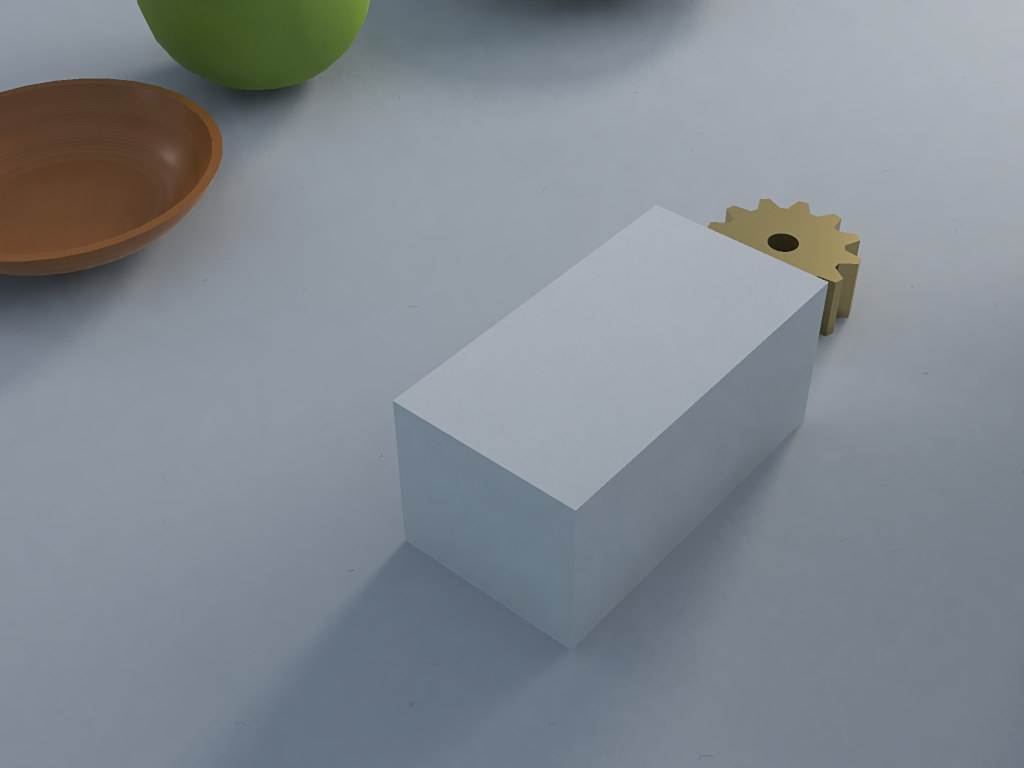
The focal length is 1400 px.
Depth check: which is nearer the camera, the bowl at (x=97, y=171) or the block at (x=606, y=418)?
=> In this photo, of the bowl at (x=97, y=171) and the block at (x=606, y=418), the one closer to the camera is the block.
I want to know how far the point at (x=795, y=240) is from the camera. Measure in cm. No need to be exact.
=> The distance from the camera to the point at (x=795, y=240) comes out to 37 cm.
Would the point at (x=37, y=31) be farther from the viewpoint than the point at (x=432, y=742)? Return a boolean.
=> True
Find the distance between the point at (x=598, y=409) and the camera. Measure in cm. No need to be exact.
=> The camera sees the point at (x=598, y=409) at a depth of 29 cm.
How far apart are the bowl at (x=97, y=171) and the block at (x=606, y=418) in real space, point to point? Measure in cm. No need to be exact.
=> The vector from the bowl at (x=97, y=171) to the block at (x=606, y=418) has a length of 21 cm.
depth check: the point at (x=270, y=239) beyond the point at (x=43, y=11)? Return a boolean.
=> False
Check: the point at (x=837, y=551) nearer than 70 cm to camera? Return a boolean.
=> True
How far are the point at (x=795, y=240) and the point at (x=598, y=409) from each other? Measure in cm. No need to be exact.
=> distance from the point at (x=795, y=240) to the point at (x=598, y=409) is roughly 11 cm
